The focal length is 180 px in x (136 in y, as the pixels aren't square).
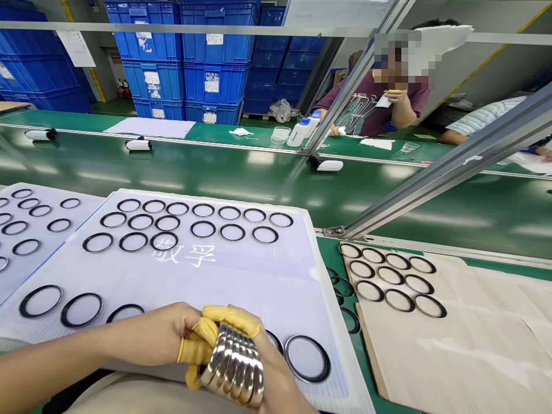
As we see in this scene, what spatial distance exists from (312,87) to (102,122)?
410.9 cm

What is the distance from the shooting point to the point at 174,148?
153.2cm

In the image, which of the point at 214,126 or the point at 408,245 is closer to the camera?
the point at 408,245

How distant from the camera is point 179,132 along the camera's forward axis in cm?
99.7

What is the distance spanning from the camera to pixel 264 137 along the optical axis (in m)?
1.14

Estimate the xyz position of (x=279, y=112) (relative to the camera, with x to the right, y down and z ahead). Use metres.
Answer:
(0.036, -2.353, 3.579)

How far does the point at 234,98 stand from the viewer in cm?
127.5

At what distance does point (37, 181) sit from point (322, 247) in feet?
6.63

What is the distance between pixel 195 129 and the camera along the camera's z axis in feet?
3.40

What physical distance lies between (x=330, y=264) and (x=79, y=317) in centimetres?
54.6

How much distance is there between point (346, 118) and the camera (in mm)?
1442

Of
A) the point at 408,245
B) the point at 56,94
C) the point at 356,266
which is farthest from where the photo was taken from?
the point at 56,94

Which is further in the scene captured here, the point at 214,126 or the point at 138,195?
the point at 214,126

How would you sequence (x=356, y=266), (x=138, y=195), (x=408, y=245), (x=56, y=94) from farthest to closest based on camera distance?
(x=56, y=94) → (x=408, y=245) → (x=356, y=266) → (x=138, y=195)

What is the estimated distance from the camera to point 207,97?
119.9 centimetres

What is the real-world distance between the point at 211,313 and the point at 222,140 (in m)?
1.09

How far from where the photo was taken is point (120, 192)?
370 mm

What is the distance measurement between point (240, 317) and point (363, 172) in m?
2.09

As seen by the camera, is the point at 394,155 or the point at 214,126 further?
the point at 394,155

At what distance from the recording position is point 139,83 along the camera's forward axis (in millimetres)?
997

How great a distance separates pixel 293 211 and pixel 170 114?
1491 mm

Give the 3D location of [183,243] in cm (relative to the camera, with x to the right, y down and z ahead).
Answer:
(-18.0, 9.9, 33.1)

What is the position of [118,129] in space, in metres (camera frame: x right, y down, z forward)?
(-0.940, -0.653, 0.854)
